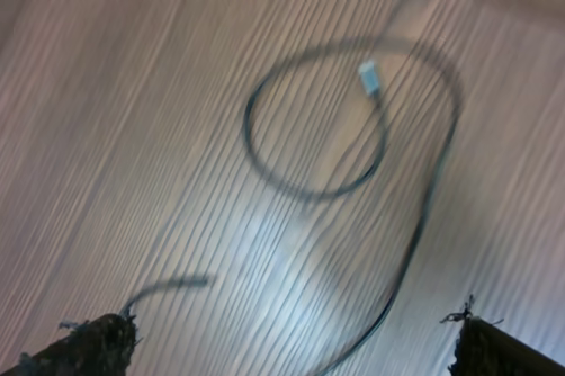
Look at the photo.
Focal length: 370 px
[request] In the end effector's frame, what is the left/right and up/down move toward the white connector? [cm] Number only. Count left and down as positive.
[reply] -6.4, -3.7
